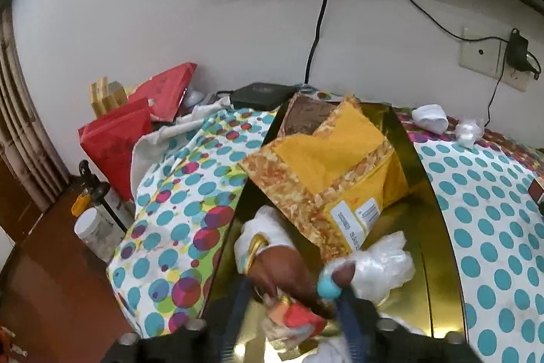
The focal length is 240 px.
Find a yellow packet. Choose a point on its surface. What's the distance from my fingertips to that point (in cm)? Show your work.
Where the fingertips would meet: pixel (290, 277), depth ≈ 13.1 cm
Yellow packet: pixel (332, 181), depth ≈ 16.6 cm
Forward = object depth − fingertip depth = 16.6 − 13.1 = 3.5 cm
Right of the fingertips ≈ 3.0 cm
Down from the fingertips ≈ -6.0 cm
Distance = √(forward² + right² + down²) = √(3.5² + 3.0² + (-6.0)²) = 7.6 cm
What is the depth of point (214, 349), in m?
0.067
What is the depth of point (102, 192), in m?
0.351
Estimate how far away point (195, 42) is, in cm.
42.8
